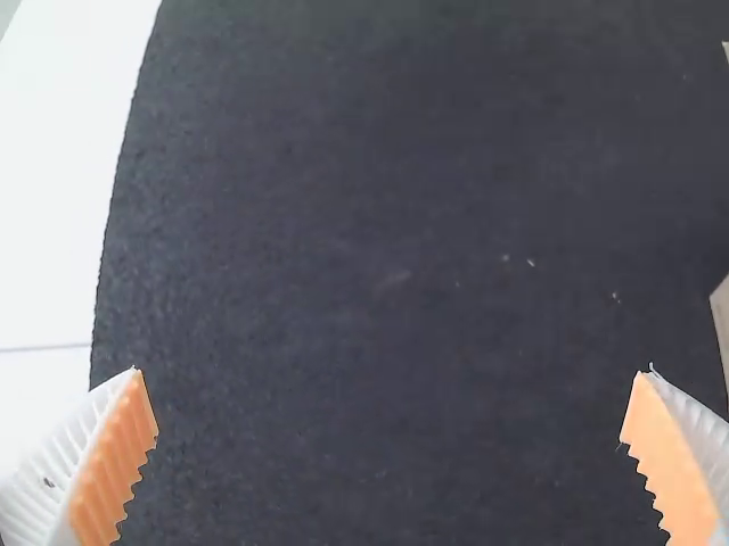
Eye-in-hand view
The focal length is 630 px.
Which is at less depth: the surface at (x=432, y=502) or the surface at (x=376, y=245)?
The surface at (x=432, y=502)
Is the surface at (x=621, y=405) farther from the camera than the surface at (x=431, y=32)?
No
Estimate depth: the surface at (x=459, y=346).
0.380 metres
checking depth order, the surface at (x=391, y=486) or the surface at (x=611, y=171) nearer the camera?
The surface at (x=391, y=486)
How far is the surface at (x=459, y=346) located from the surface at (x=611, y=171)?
0.174 metres
